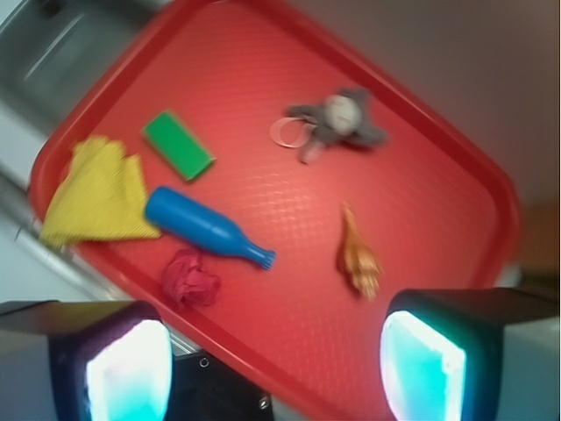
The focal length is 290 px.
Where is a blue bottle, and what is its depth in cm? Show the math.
Location: (202, 226)
Opposite edges: (148, 199), (273, 262)
Span in the image = sqrt((273 - 148)^2 + (262 - 199)^2) = 140 px
Actual span: about 12.7 cm
Distance from the camera = focal length * actual span / span in the image = 290 * 12.7 / 140 = 26.3 cm
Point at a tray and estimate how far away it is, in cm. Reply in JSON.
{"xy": [421, 175], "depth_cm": 31.7}
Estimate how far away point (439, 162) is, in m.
0.32
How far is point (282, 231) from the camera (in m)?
0.29
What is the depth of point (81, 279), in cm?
27.1
